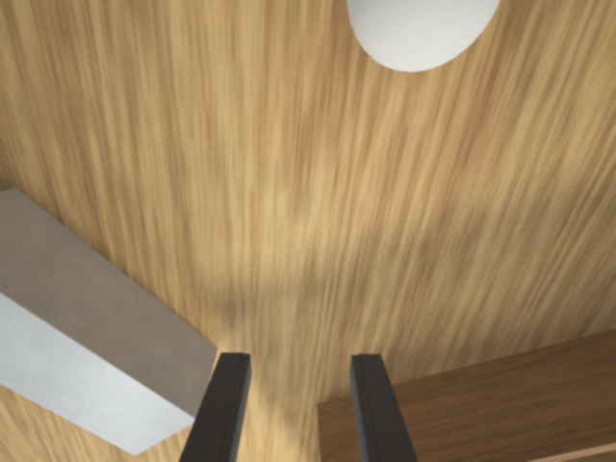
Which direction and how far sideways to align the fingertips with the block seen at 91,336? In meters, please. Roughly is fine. Left 0.11m
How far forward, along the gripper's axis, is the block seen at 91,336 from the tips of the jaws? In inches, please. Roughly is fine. Approx. 2in
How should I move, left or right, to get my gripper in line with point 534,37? Right
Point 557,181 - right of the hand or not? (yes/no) Yes
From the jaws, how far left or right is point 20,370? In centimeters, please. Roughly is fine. Left 14cm
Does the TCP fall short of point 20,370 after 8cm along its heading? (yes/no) No
